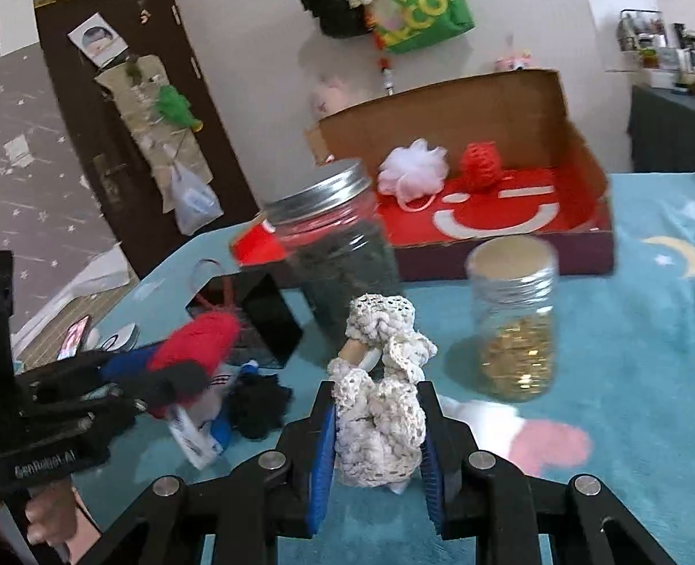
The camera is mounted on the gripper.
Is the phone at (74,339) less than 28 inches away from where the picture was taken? Yes
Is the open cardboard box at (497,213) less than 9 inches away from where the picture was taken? No
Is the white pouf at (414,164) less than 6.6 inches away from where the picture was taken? No
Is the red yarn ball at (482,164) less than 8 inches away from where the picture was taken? No
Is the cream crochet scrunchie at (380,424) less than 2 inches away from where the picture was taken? No
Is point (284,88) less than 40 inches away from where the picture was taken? No
